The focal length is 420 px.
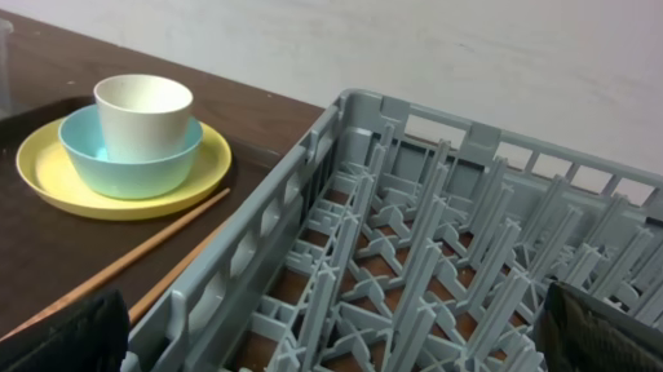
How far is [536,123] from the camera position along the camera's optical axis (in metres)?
0.550

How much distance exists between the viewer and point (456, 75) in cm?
55.2

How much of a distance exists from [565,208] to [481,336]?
199 mm

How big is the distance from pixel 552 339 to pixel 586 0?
514 mm

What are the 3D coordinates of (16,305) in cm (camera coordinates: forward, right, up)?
(26.3, -19.9, -7.5)

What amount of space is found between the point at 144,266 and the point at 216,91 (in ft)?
1.176

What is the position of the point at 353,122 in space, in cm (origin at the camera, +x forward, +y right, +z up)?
(44.8, 2.3, 6.9)

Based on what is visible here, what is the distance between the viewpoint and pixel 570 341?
87mm

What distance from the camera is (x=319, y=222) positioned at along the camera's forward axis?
0.384 m

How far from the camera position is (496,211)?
0.372 m

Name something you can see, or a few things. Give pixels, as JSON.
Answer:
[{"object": "rack wall", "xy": [305, 198]}]

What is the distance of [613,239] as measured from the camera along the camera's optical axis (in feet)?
1.342

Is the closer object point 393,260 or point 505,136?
point 393,260

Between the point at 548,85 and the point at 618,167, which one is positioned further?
the point at 548,85

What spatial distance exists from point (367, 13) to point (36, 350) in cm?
55.5

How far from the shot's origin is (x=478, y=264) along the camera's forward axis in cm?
37.5

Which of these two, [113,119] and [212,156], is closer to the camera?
[113,119]

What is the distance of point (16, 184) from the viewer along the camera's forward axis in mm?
355
